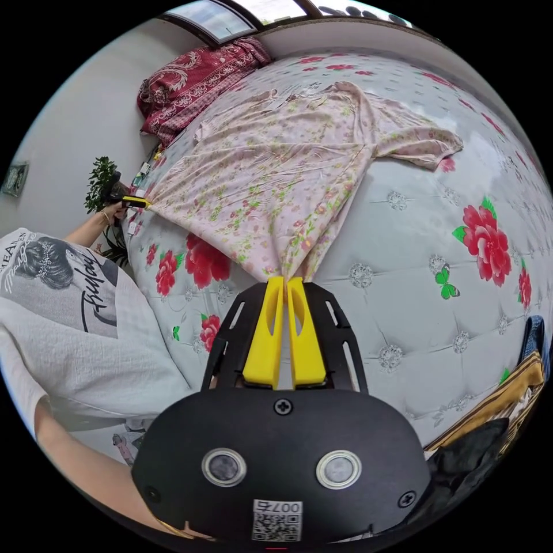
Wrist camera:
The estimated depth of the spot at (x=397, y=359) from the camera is 17 centimeters.
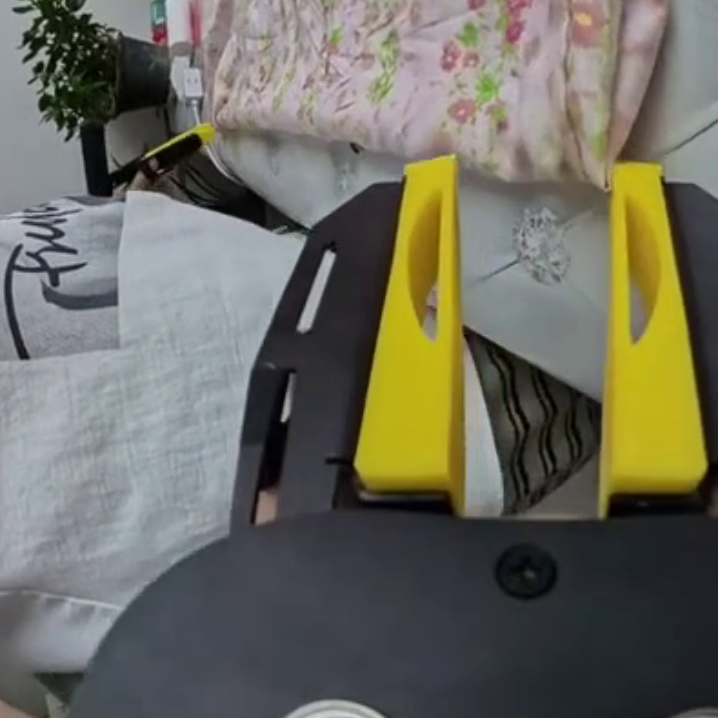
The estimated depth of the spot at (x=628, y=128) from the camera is 13 centimeters.
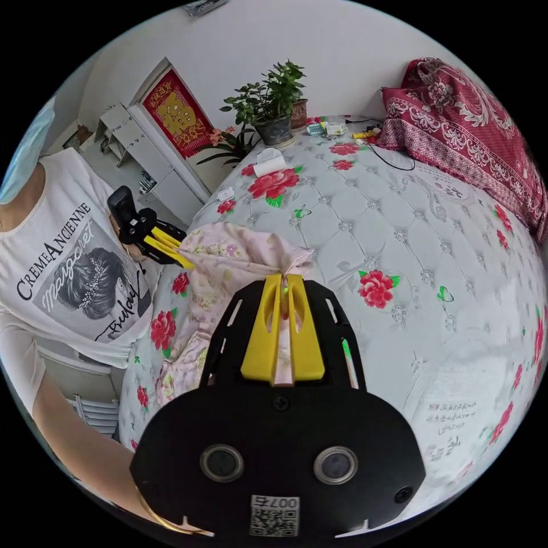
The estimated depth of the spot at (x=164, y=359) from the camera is 36 centimeters.
